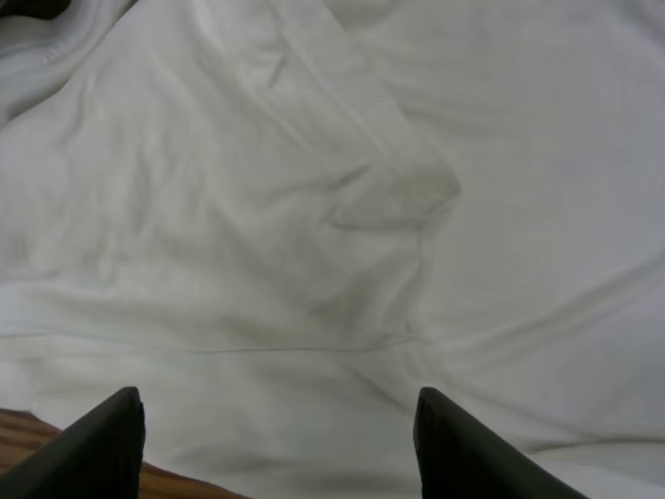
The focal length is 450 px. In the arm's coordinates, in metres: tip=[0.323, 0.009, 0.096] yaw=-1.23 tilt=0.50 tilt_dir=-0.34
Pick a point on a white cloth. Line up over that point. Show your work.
White cloth: at (191, 243)
Spot straight below the gripper: (200, 308)
Gap right in the picture ~ -0.004 m
Gap up in the picture ~ 0.029 m
Picture right, in the arm's axes = (cos(yaw), sin(yaw)) = (cos(-1.23), sin(-1.23)) = (0.334, -0.942)
Picture up, in the arm's axes = (-sin(yaw), cos(yaw)) = (0.942, 0.334)
Move = gap right * picture right + gap up * picture up = -0.004 * (0.334, -0.942) + 0.029 * (0.942, 0.334) = (0.026, 0.013) m
New position = tip + move = (0.323, 0.009) + (0.026, 0.013) = (0.349, 0.022) m
Length of the move = sqrt(0.026**2 + 0.013**2) = 0.029 m
Lined up before moving (within 0.02 m)? 0.029 >= 0.02, so no
